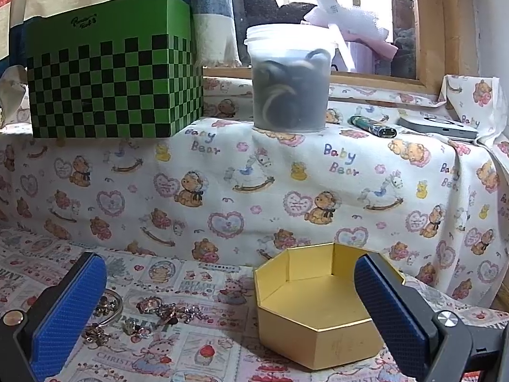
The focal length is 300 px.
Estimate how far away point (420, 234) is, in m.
0.264
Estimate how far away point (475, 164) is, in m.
0.231
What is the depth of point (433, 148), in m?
0.244
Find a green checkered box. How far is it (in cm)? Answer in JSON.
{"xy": [111, 68], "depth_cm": 24.4}
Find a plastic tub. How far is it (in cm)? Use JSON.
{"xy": [291, 57], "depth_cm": 25.6}
